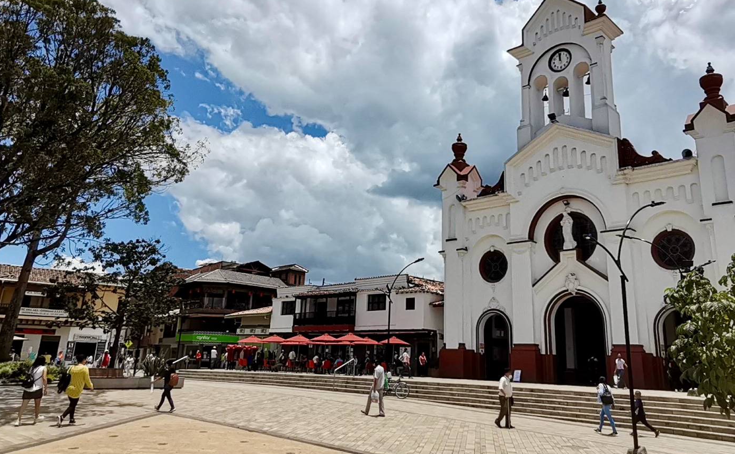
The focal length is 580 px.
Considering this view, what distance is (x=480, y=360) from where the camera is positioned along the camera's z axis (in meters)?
29.6

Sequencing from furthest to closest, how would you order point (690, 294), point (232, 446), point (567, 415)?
point (567, 415) → point (232, 446) → point (690, 294)

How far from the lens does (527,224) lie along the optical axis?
1124 inches

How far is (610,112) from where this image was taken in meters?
27.0

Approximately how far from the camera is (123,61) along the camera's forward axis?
18.9 metres

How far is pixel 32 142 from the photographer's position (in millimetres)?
16764

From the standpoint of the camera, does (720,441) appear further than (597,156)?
No

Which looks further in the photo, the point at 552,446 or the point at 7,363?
the point at 7,363

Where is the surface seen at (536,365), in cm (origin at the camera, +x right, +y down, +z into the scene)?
(788, 635, 2697)

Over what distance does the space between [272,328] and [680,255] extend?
30565 millimetres

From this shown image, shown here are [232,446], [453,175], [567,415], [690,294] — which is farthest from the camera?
[453,175]

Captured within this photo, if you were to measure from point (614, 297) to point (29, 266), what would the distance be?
25627 millimetres

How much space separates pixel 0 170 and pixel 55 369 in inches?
430

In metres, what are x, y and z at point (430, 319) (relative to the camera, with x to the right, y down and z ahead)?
(3.95, 5.62, 36.02)

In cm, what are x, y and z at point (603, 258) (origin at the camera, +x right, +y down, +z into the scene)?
(1087, 142, 2611)

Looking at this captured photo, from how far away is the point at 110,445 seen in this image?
12340mm

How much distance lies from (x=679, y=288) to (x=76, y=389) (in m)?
14.0

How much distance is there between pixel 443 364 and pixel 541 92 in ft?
51.1

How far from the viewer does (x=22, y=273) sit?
26.9 metres

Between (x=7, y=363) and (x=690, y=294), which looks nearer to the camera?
(x=690, y=294)

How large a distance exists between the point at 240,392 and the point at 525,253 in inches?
582

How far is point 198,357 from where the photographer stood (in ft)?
136

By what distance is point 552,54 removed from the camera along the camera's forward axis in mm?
29951
